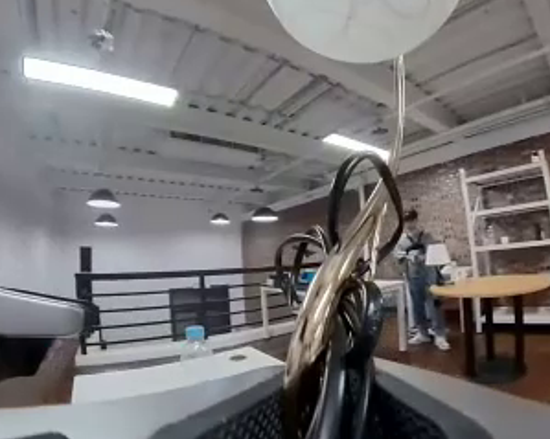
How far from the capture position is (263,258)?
669.2 centimetres

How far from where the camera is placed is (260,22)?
172.1 cm

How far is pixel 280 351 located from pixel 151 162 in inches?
152.05

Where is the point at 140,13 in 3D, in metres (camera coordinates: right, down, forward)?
(-1.160, -1.643, 1.900)

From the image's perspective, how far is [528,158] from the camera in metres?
2.69

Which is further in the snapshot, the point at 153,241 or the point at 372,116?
the point at 153,241

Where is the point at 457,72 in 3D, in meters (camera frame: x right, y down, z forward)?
(2.028, -1.700, 2.498)

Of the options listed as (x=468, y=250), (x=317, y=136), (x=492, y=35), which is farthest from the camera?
(x=317, y=136)

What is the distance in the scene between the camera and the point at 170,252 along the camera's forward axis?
20.468 ft

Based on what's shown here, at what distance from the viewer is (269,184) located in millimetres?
5948

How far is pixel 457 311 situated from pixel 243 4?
452.4 cm

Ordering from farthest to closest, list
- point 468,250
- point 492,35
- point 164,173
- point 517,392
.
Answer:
1. point 164,173
2. point 468,250
3. point 492,35
4. point 517,392

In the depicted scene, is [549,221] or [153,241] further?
[153,241]

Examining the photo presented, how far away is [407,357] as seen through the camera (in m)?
2.49

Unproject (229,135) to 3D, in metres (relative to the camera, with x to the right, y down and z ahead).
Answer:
(-0.643, -1.140, 3.718)

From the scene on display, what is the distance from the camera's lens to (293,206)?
254.75 inches

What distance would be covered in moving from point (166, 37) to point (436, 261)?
3173 mm

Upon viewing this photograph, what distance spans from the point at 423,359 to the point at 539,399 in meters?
1.23

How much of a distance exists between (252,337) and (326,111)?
3300mm

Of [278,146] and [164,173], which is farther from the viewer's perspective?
[164,173]

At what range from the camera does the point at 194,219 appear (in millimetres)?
6524

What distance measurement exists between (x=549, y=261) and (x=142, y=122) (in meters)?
5.34

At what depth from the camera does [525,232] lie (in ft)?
9.02
